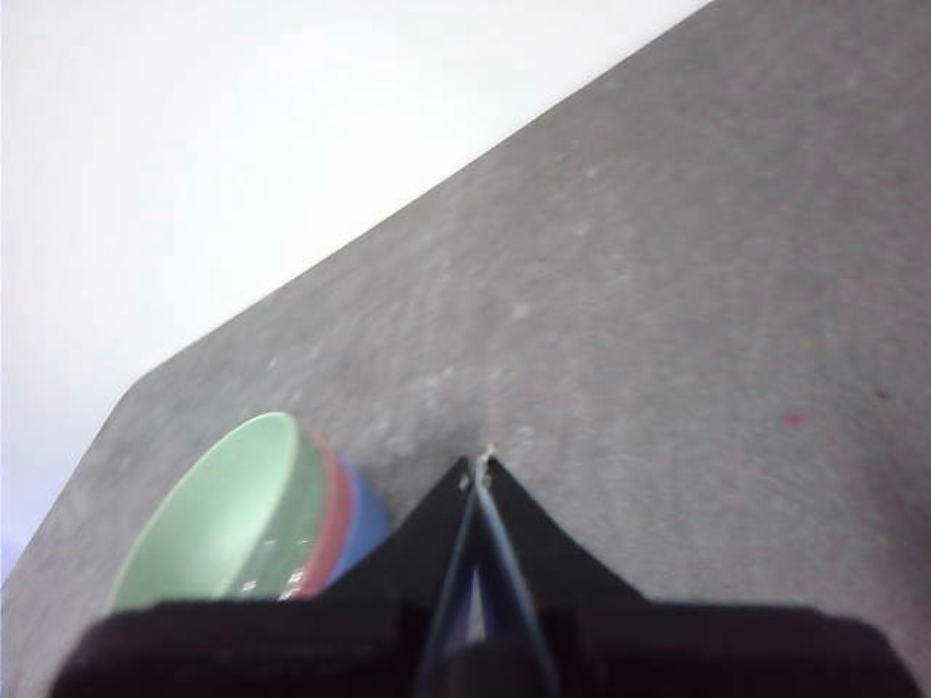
Query: What direction, left or right, puts the gripper in line with the green bowl seen at (220, 525)?
Result: Left.
Query: In the picture from the camera on the wrist, what's the up/down difference between the green bowl seen at (220, 525) and the gripper's direction line? Use millimeters.
Result: Down 192 millimeters.
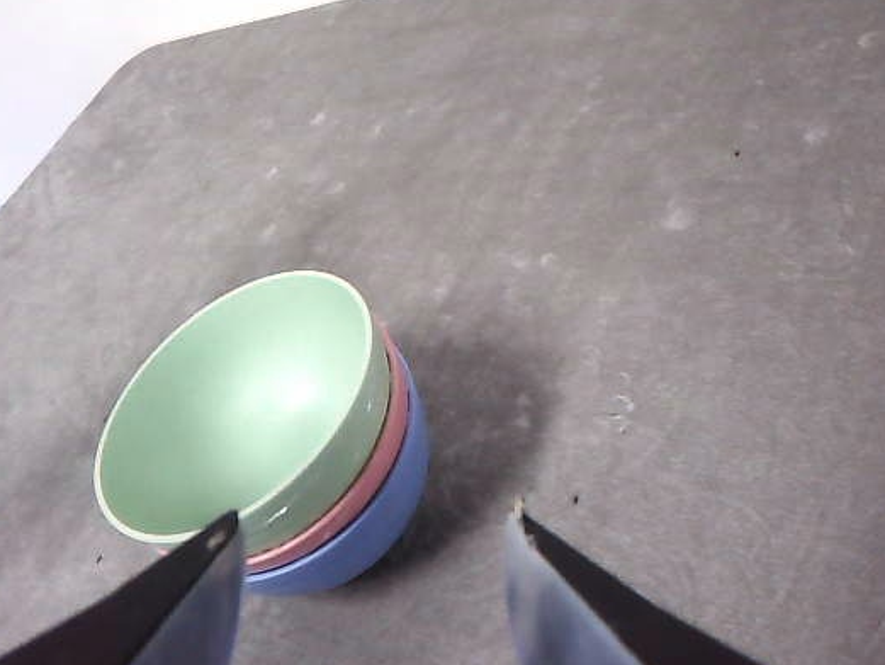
Query: What direction, left or right, puts the gripper in line with the green bowl seen at (243, 402)?
Result: Left.
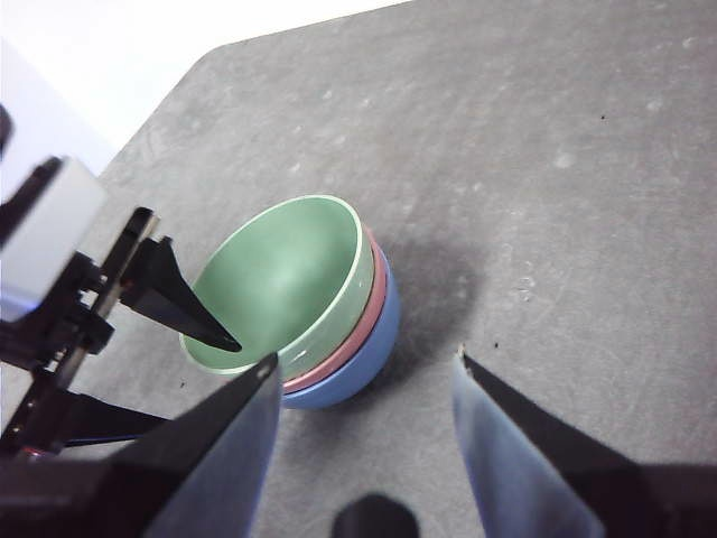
Query: What direction, left or right, puts the gripper in line with the green bowl seen at (286, 275)?
Result: Left.
